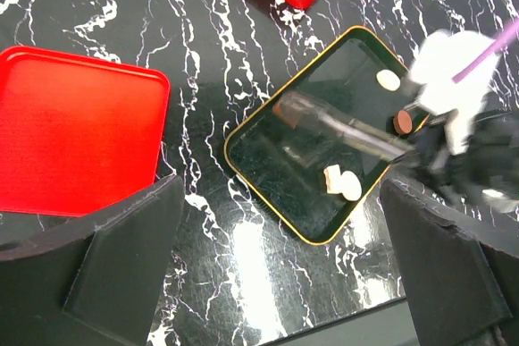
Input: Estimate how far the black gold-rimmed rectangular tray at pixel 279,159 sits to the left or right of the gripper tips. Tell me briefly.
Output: Something like 0.4 inches left.
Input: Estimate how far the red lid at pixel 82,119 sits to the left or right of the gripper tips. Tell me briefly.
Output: Something like 9.4 inches left.
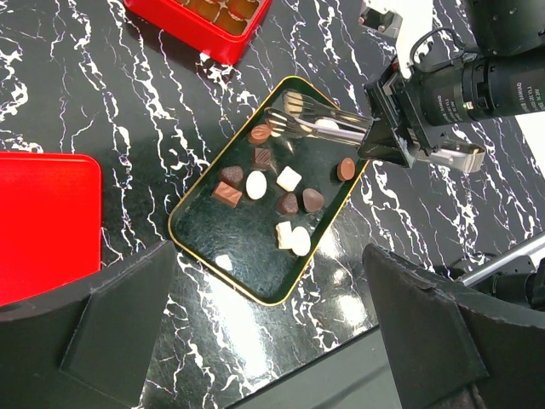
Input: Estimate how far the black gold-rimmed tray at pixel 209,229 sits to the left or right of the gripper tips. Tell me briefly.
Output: Something like 3.3 inches left.
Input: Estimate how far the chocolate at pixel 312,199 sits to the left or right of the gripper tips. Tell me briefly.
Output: Something like 2.2 inches right.
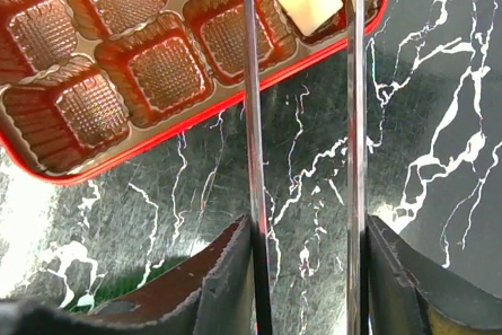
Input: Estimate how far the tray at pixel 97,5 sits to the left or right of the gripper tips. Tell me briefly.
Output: Something like 4.3 inches left.
